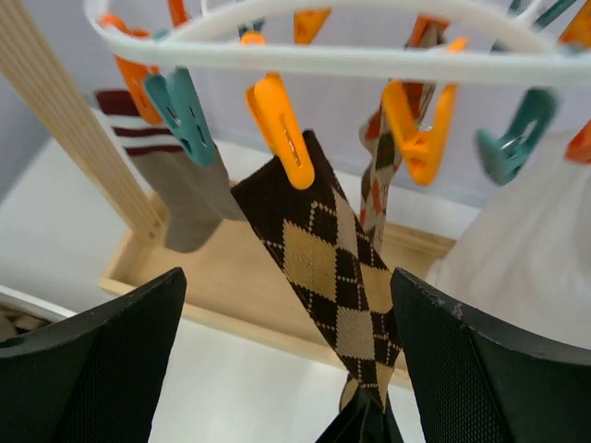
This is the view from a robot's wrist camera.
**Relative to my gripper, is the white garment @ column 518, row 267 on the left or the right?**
Right.

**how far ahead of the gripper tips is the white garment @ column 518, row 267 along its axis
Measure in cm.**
12.8 centimetres.

